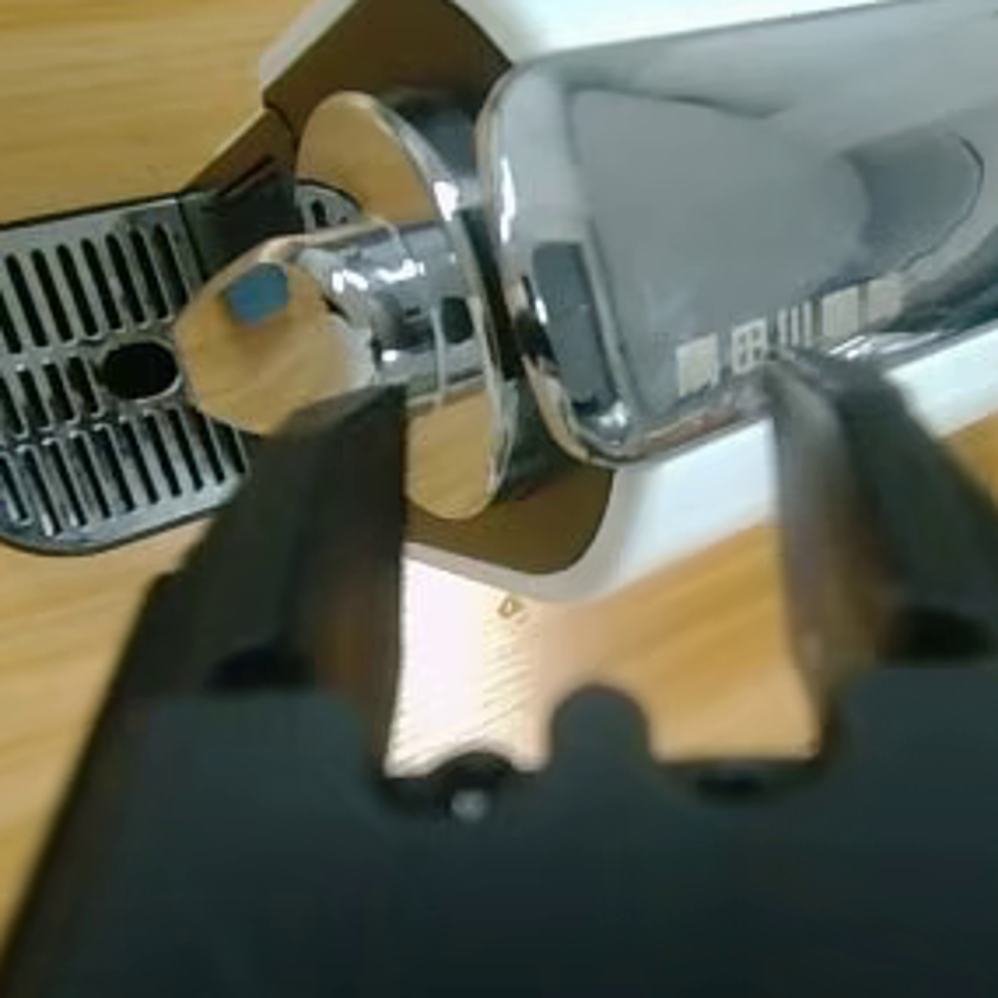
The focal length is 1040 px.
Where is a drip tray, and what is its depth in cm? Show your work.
Location: (36, 369)
Opposite edges: (55, 220), (116, 543)
Span in pixels = sqrt((116 - 55)^2 + (543 - 220)^2) = 329 px
True span: about 8.3 cm
Depth = focal length * true span / span in pixels = 1040 * 8.3 / 329 = 26.2 cm
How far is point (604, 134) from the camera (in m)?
0.127
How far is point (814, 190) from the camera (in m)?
0.142
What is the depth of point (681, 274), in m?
0.133
